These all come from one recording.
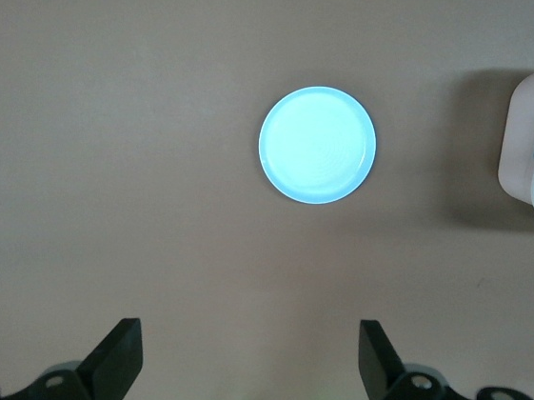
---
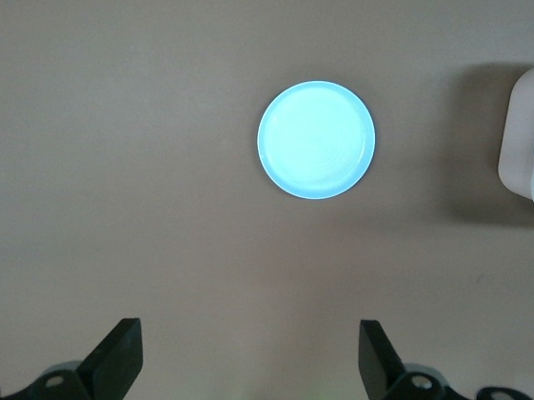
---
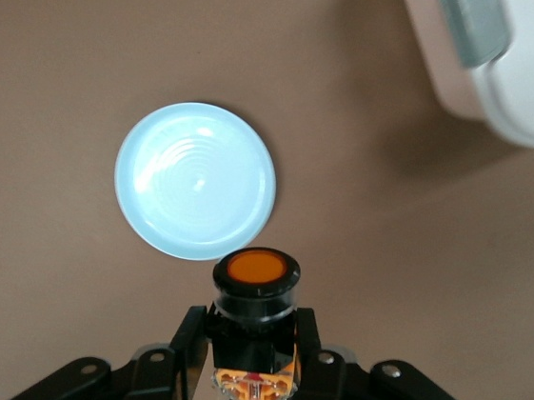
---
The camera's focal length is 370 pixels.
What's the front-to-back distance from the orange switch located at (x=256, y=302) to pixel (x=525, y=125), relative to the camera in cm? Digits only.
14.5
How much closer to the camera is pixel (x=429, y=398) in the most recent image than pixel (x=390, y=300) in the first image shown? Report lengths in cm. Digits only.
55.3
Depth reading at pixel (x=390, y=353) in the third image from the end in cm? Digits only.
12.2
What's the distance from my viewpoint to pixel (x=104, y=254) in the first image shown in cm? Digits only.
66.5
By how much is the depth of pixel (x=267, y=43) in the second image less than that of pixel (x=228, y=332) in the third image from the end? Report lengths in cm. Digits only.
10.5
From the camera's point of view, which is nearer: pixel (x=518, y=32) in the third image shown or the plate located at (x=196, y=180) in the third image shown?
pixel (x=518, y=32) in the third image shown
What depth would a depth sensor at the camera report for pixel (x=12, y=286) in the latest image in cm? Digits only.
48.2
